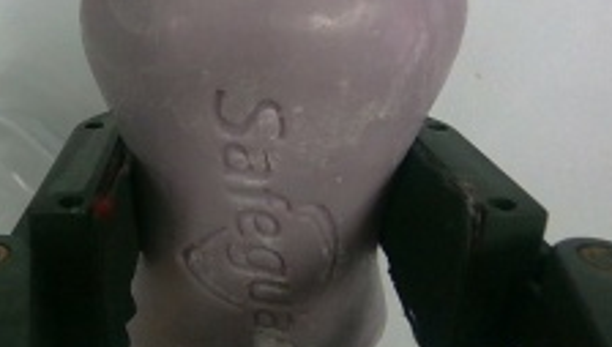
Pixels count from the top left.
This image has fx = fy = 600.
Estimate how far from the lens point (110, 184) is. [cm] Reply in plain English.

Along the camera's viewing axis, point (110, 184) is 7.8 cm out.

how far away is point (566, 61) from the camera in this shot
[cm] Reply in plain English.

From the lens, point (566, 61) is about 16.9 cm away.

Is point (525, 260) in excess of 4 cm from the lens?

Yes

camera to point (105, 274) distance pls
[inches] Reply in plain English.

From the viewpoint of this photo, point (105, 274) is 2.9 in away.

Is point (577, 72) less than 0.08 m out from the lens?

No

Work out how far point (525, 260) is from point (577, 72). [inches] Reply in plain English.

As the crow flies, point (525, 260) to point (577, 72) is 4.3 in.

